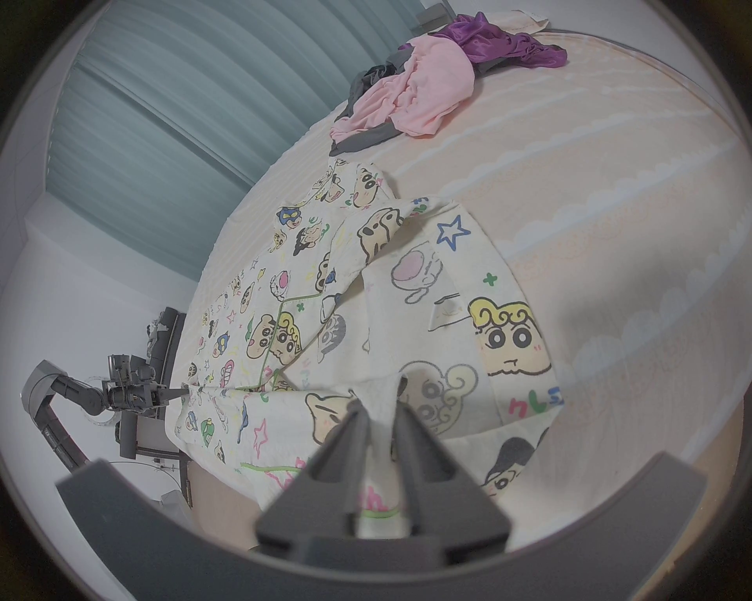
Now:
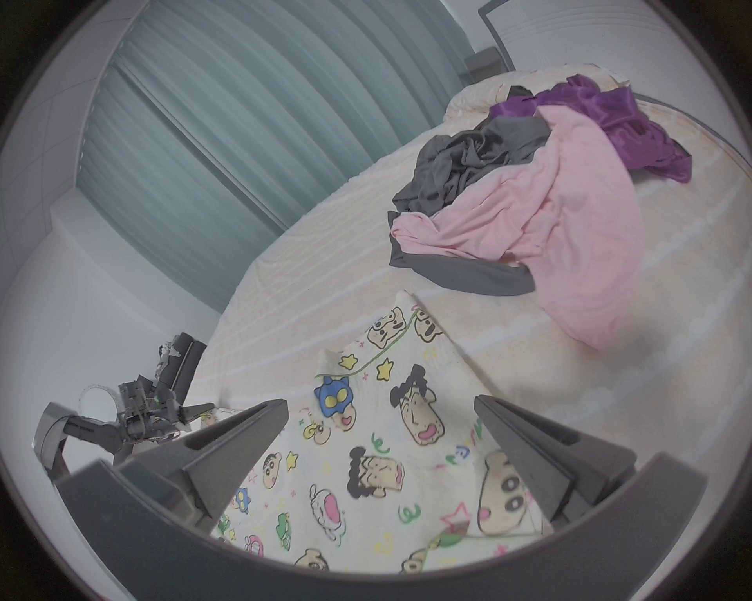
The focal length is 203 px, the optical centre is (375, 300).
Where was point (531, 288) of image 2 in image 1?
[398, 128]
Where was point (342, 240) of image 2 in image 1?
[302, 162]
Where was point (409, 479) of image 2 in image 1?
[325, 219]
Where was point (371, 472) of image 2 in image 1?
[307, 235]
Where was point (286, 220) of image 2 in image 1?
[252, 176]
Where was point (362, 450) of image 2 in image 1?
[303, 229]
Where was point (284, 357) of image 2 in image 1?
[259, 238]
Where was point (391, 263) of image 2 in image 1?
[330, 154]
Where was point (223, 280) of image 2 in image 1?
[200, 247]
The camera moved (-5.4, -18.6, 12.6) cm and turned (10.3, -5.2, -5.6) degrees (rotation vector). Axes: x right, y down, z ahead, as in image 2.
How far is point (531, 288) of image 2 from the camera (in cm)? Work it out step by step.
Match in image 1: (398, 128)
Lens distortion: too large to triangulate
Depth ≈ 14.6 cm
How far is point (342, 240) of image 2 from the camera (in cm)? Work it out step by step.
Match in image 1: (302, 162)
Lens distortion: too large to triangulate
Depth ≈ 47.6 cm
